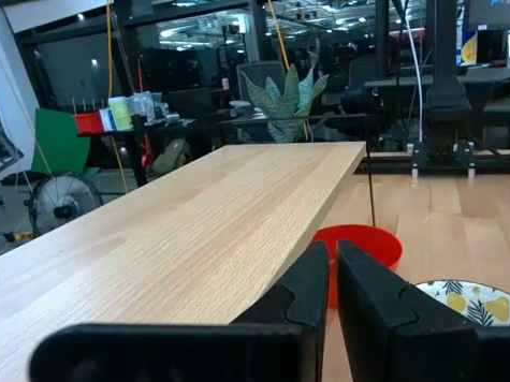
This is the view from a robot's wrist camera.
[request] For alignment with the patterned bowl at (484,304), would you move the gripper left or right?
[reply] Confirmed: right.
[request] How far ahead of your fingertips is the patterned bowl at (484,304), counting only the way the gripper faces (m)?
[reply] 0.148 m more.
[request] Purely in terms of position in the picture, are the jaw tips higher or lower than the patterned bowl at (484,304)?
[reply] In the picture, the jaw tips appear higher than the patterned bowl at (484,304).
